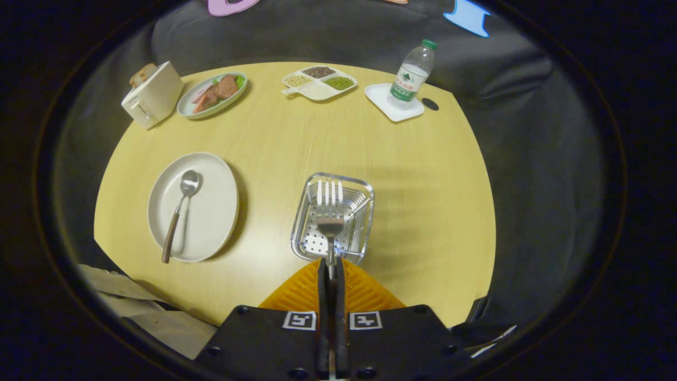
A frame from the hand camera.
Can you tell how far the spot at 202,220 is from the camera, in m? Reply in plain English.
About 0.254 meters from the camera.
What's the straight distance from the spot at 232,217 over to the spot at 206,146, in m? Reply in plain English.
0.203 meters
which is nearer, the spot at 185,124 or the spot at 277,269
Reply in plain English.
The nearer one is the spot at 277,269.
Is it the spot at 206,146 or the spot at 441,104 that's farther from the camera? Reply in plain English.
That would be the spot at 441,104.
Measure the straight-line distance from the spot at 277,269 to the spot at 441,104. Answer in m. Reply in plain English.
approx 0.624 meters
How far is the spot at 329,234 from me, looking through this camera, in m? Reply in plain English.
0.155 meters.
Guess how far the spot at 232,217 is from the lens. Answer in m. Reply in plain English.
Around 0.255 meters.
